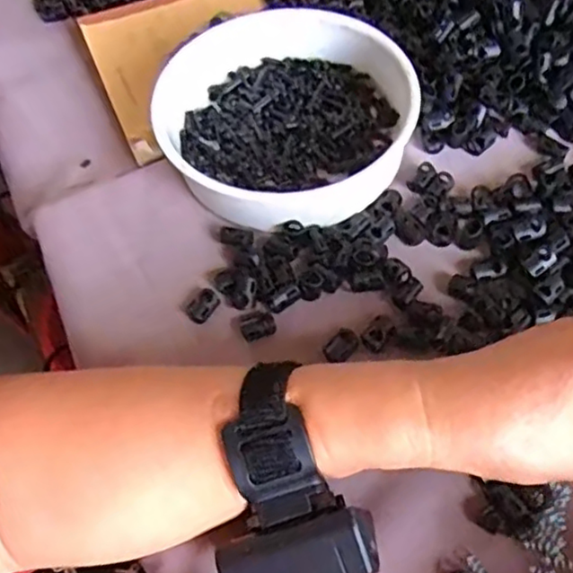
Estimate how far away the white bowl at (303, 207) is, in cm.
42.1
